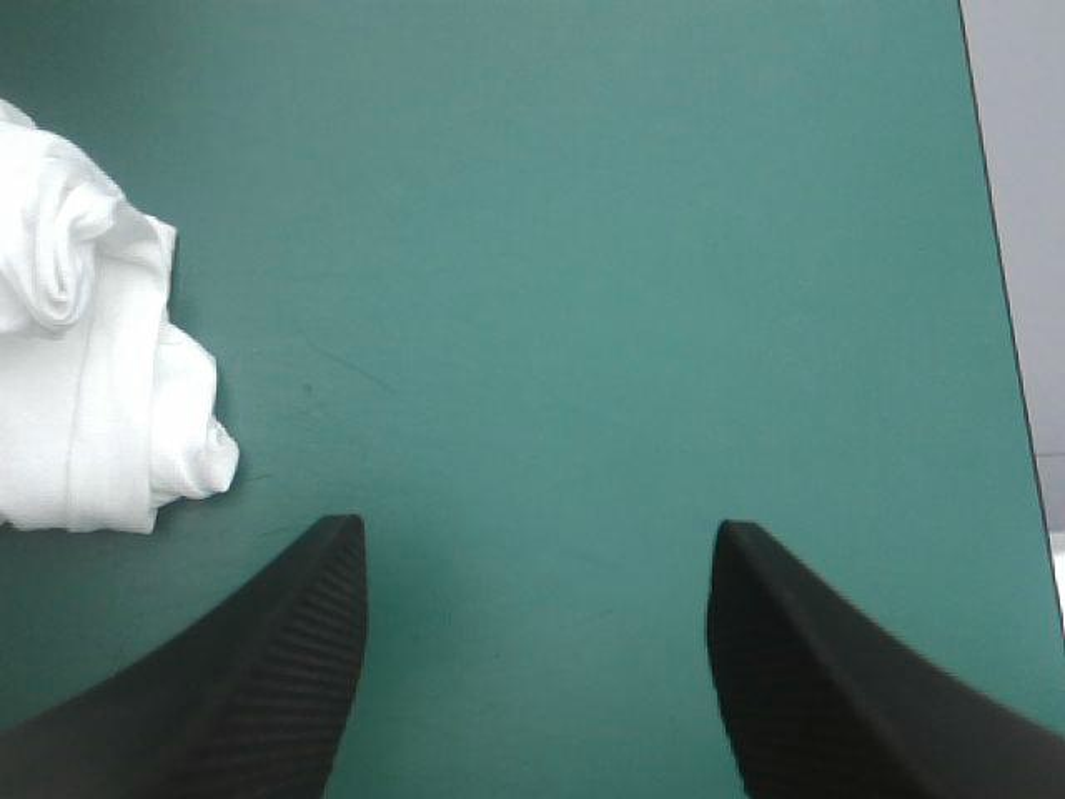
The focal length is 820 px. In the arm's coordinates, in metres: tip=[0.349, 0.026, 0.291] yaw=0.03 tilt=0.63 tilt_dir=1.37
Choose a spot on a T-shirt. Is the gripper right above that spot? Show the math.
T-shirt: at (84, 383)
Going straight down, the gripper lands at: (438, 572)
Error right in the image ~ -0.133 m
Error up in the image ~ 0.064 m
Image right, in the arm's axes = (cos(yaw), sin(yaw)) = (cos(0.03), sin(0.03)) = (1.000, 0.030)
Image up, in the arm's axes = (-sin(yaw), cos(yaw)) = (-0.030, 1.000)
Move = error right * image right + error up * image up = -0.133 * (1.000, 0.030) + 0.064 * (-0.030, 1.000) = (-0.135, 0.060) m
New position = tip + move = (0.349, 0.026) + (-0.135, 0.060) = (0.214, 0.086) m
Distance to move = sqrt((-0.135)**2 + 0.060**2) = 0.148 m
Lined up (within 0.02 m)? 0.148 >= 0.02, so no
